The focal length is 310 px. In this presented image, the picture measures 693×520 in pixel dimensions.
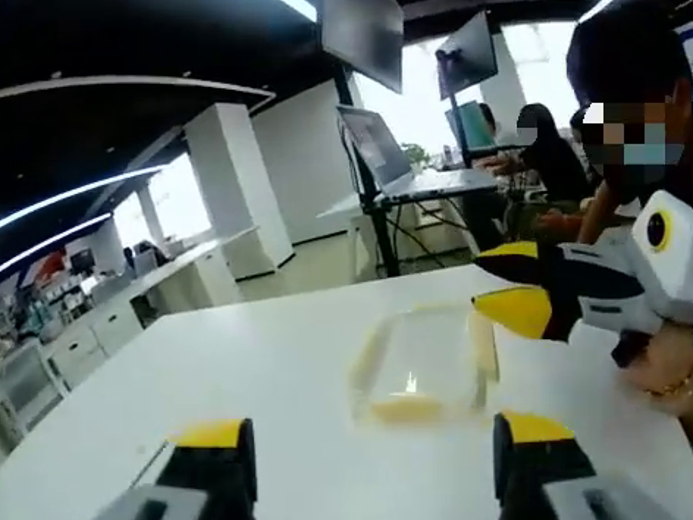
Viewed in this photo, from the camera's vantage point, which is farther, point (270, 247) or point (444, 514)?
point (270, 247)

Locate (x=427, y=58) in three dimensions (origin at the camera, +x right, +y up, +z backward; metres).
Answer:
(1.112, 2.953, -3.690)

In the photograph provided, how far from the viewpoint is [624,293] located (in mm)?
143

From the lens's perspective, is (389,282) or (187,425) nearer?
(187,425)

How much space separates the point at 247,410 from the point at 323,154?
4717 mm

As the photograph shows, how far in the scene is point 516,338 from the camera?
31.8 centimetres

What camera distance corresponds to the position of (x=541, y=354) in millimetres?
273

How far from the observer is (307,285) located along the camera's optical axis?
314.1 cm

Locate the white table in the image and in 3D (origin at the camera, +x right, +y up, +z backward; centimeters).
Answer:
(187,412), at (-24.7, -22.4, -38.3)

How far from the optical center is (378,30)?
68.5 centimetres

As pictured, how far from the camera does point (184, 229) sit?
212.44 inches

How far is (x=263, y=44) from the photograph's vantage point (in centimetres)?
285.4

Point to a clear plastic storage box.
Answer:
(425, 365)

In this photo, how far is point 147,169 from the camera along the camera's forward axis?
466.3cm

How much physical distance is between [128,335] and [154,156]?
13.939ft

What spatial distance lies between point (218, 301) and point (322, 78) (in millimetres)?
3677

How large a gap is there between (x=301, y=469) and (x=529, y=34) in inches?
204.74

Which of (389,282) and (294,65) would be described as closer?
(389,282)

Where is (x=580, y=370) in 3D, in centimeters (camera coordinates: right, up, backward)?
(22.9, -10.7, -22.6)
